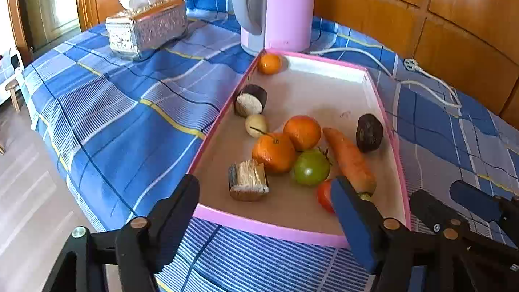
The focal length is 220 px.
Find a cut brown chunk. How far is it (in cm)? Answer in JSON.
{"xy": [248, 181], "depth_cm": 16.6}
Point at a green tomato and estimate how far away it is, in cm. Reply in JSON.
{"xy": [312, 168], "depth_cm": 18.2}
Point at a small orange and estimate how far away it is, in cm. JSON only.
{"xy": [270, 64], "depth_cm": 34.1}
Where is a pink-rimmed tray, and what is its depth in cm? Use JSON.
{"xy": [266, 228], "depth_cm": 14.1}
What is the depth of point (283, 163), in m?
0.191
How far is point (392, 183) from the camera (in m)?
0.184
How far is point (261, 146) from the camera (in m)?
0.194
